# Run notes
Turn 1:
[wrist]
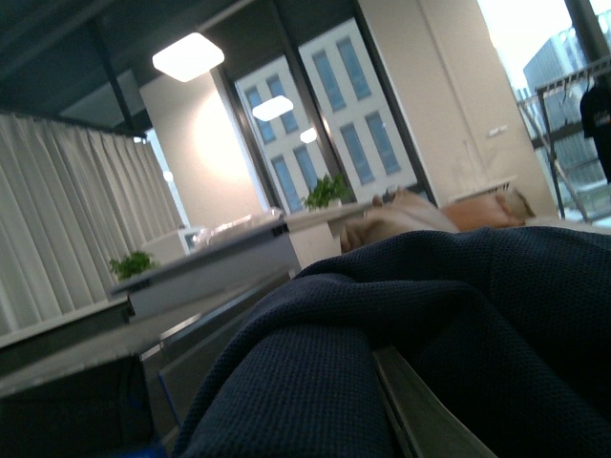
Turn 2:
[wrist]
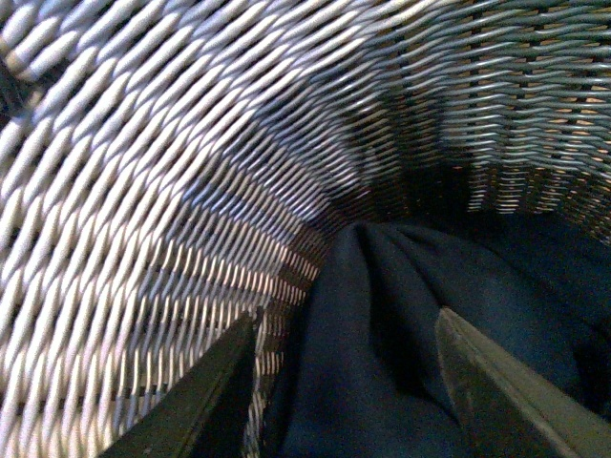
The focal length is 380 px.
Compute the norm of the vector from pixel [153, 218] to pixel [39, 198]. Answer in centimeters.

That's roughly 5.8 cm.

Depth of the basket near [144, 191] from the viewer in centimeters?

I'd estimate 19.7 cm.

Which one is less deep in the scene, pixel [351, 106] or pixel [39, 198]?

pixel [39, 198]

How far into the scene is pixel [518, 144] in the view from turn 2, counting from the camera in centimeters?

About 27.1 cm.

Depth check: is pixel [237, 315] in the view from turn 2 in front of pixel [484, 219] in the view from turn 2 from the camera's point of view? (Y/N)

Y.

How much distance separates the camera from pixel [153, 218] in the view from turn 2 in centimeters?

About 20.8 cm from the camera.

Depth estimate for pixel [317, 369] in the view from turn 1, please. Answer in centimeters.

It's roughly 7.0 cm from the lens.

